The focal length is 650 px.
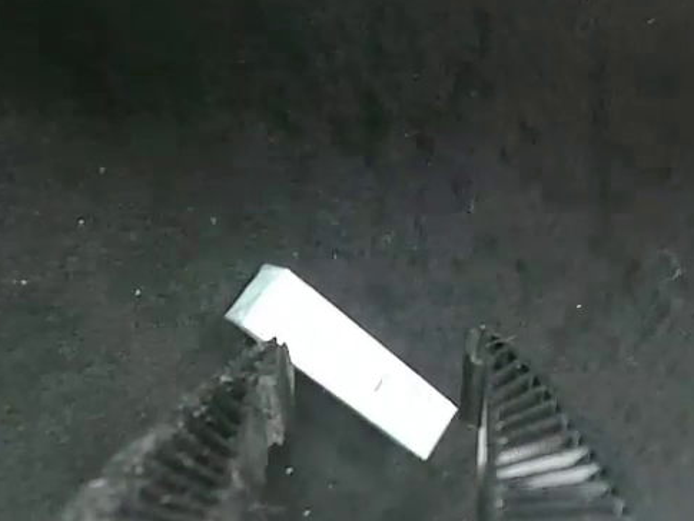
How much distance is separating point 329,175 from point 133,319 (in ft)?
0.20

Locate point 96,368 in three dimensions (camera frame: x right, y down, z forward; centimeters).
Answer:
(-5.7, 2.5, 14.8)

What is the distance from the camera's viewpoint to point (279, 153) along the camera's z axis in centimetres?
16.2

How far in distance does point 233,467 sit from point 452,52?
0.13m

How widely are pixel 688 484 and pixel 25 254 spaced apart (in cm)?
22.7

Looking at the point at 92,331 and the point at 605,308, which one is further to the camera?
the point at 605,308

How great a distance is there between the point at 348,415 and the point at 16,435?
0.260ft

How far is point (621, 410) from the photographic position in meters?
0.21

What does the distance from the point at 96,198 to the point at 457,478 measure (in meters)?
0.12

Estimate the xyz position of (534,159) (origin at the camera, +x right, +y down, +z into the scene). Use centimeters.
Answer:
(5.6, -3.0, 19.4)

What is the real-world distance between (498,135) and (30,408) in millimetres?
140

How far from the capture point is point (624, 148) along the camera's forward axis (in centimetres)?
20.8

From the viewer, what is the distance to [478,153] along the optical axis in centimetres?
18.6

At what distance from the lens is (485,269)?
18.9cm

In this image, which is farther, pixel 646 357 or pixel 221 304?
pixel 646 357

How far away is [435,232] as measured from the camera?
18.2 cm

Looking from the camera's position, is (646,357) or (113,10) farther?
(646,357)

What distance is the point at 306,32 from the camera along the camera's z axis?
6.42 inches

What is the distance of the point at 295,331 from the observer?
0.14 meters

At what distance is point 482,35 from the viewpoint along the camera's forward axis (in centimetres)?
18.4

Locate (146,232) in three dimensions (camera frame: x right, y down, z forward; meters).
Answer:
(-0.046, -0.006, 0.150)
